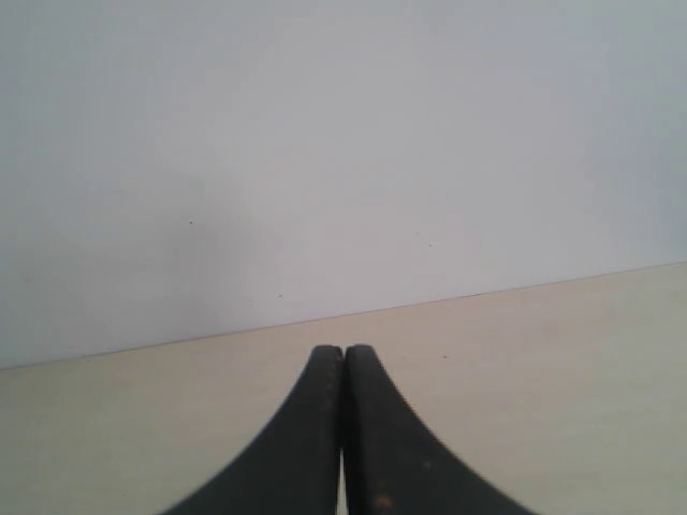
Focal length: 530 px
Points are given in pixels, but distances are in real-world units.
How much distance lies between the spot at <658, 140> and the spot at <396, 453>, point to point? approximately 68.2 cm
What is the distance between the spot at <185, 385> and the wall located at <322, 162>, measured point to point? approximately 30.8 cm
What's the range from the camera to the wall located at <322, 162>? approximately 64.8 cm
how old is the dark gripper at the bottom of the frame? The photo doesn't show how old the gripper is, so I can't tell.
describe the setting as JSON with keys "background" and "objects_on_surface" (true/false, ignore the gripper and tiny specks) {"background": "plain pale wall", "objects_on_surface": false}
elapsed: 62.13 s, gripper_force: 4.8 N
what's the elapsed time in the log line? The elapsed time is 62.13 s.
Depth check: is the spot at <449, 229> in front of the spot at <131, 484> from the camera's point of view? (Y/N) N
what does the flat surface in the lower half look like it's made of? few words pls Pale wood or wood laminate
